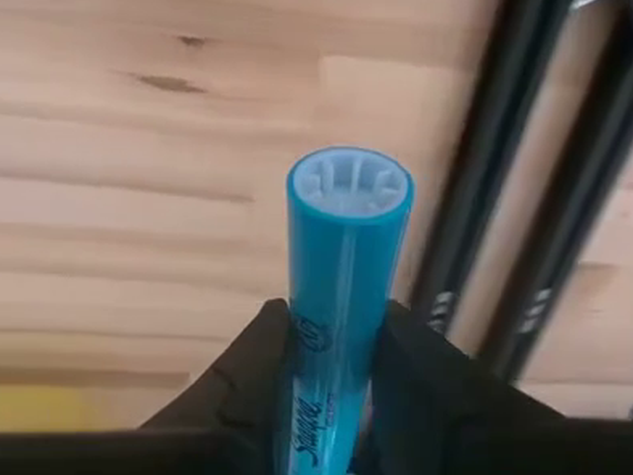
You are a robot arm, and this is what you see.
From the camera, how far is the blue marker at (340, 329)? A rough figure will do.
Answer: 4 inches
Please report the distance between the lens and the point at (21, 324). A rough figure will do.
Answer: 10 inches
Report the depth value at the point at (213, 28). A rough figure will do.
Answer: 8 inches
